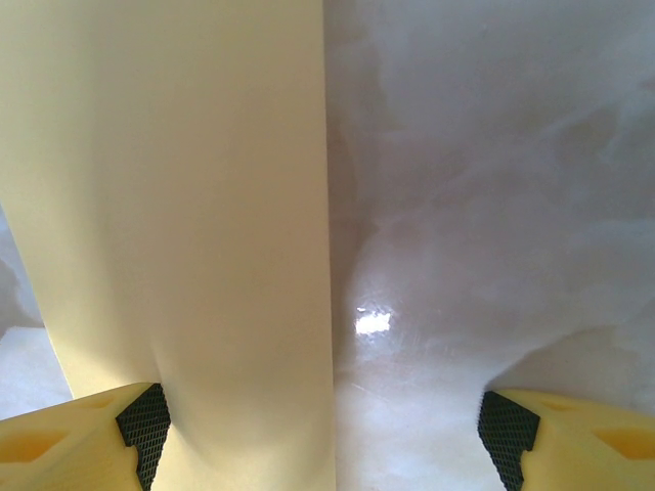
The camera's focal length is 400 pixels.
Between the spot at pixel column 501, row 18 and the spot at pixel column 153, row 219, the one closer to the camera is the spot at pixel column 501, row 18.
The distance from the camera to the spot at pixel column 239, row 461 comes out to 11 centimeters.
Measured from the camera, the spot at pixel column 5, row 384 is 13 centimeters away.
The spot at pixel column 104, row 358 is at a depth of 11 centimeters.
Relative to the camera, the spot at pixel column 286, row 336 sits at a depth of 9 centimeters.
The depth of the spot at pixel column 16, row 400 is 13 centimeters.
